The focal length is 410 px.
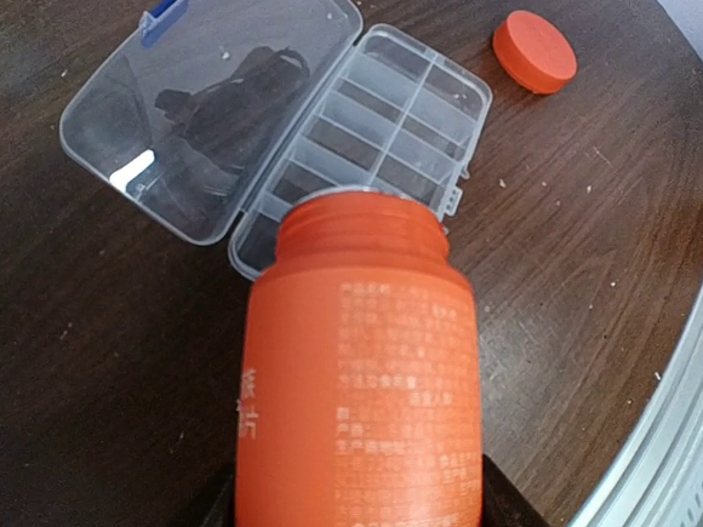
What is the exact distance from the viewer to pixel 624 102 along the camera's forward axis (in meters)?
0.236

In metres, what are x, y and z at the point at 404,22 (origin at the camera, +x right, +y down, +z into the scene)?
(0.028, -0.129, 0.192)

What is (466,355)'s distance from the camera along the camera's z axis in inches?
2.90

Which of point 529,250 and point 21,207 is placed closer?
point 21,207

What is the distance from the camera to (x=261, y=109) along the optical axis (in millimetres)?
159

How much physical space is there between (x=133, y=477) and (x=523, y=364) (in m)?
0.163

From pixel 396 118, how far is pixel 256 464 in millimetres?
140

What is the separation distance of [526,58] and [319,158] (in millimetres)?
134

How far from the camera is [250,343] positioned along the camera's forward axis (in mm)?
77

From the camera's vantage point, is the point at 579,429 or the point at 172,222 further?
the point at 579,429

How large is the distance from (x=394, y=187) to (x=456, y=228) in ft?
0.114

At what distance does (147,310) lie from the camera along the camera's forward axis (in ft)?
0.430

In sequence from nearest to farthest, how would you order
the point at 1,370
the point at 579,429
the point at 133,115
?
the point at 1,370 < the point at 133,115 < the point at 579,429

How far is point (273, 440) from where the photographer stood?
6.4 cm

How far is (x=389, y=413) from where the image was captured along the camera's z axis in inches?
2.43

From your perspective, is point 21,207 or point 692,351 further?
point 692,351

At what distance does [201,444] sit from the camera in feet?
0.414

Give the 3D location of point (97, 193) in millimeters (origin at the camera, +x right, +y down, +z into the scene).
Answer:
(-97, -27, 134)

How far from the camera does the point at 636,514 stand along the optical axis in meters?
0.167

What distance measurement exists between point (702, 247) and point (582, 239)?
0.492 ft

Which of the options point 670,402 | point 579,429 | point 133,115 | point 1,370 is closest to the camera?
point 1,370

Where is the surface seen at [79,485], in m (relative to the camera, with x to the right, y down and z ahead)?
(-0.098, 0.079, 0.110)

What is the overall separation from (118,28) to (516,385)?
0.245 metres
